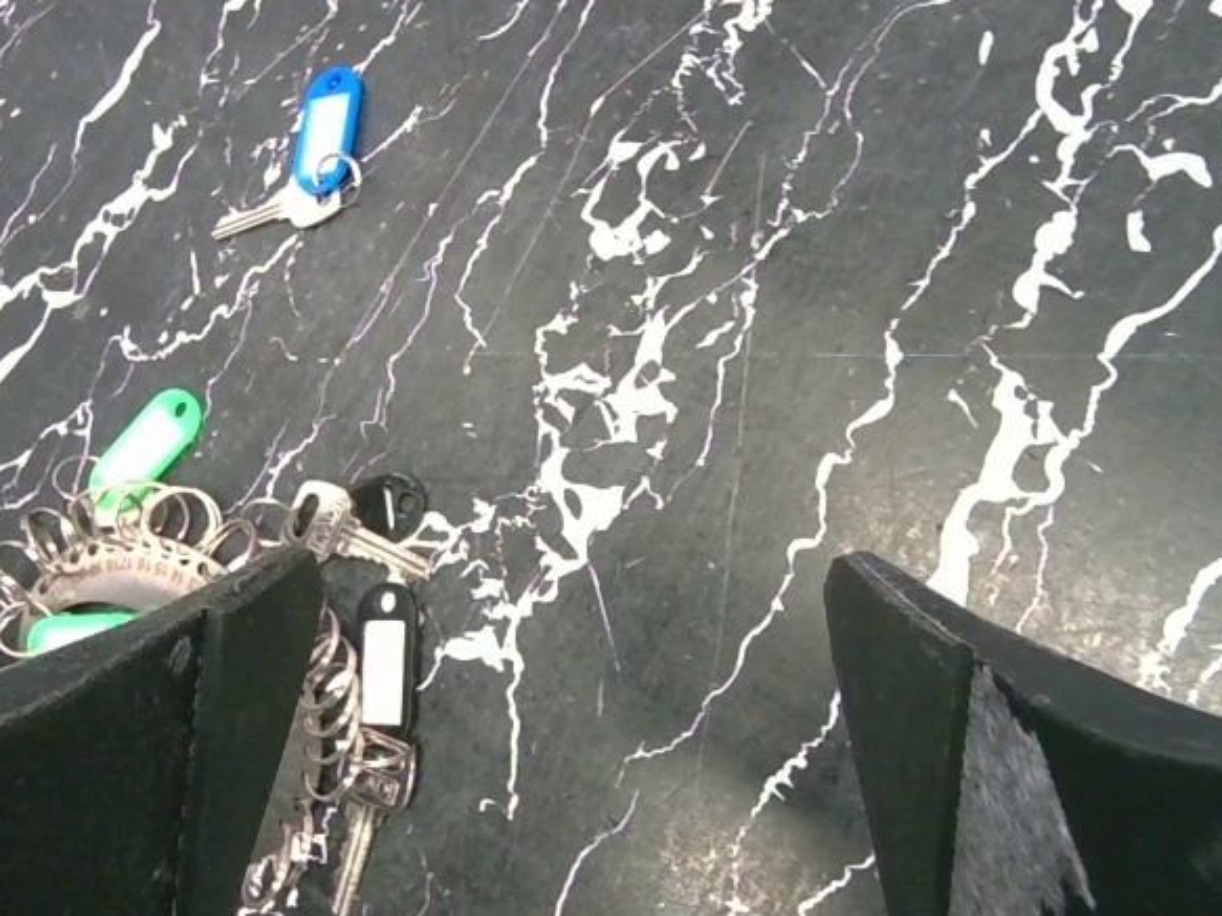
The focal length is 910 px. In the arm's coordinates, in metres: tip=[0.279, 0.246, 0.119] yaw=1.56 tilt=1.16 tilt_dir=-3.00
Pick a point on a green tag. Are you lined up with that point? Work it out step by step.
Green tag: pixel (160, 432)
Where the gripper would land, going straight down: (704, 623)
Offset right in the picture ≈ -0.186 m
Offset up in the picture ≈ 0.070 m
Picture right, in the arm's axes = (cos(yaw), sin(yaw)) = (cos(1.56), sin(1.56)) = (0.011, 1.000)
Picture up, in the arm's axes = (-sin(yaw), cos(yaw)) = (-1.000, 0.011)
Move = offset right × picture right + offset up × picture up = -0.186 × (0.011, 1.000) + 0.070 × (-1.000, 0.011) = (-0.072, -0.185) m
New position = tip + move = (0.279, 0.246) + (-0.072, -0.185) = (0.207, 0.061) m
Distance to move = √((-0.072)² + (-0.185)²) = 0.199 m
Lined up (within 0.02 m)? 0.199 ≥ 0.02, so no
